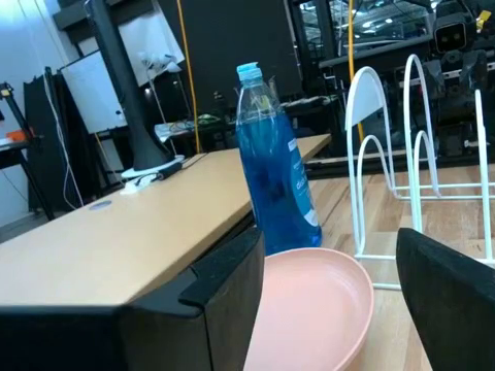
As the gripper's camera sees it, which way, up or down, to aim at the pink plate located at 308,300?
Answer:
Down.
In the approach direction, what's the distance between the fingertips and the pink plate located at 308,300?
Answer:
8.5 inches.
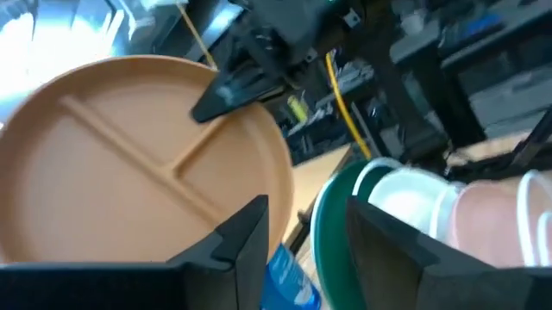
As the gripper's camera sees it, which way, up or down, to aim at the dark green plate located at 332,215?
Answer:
Down.
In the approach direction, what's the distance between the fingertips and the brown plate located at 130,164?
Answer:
4.1 inches.
